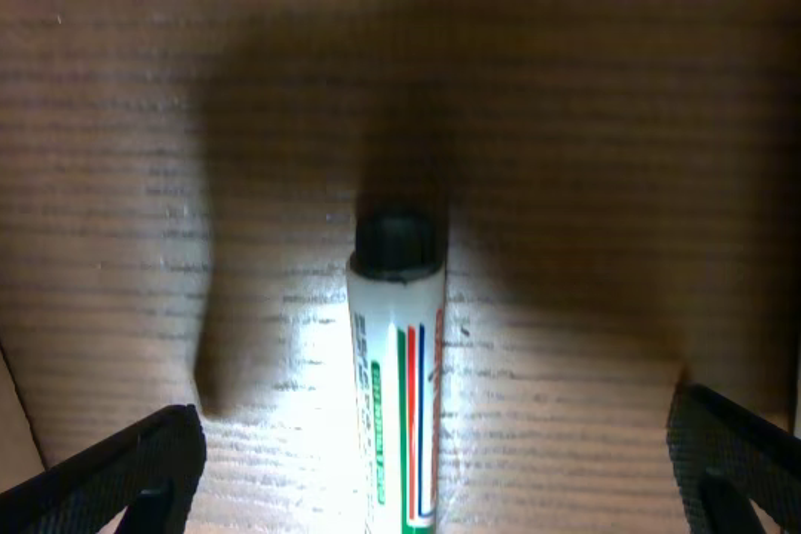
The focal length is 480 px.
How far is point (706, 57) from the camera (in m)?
0.07
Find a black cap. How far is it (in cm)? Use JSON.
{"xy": [396, 257], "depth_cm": 7.6}
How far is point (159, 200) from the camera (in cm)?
8.6
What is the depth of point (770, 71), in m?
0.07
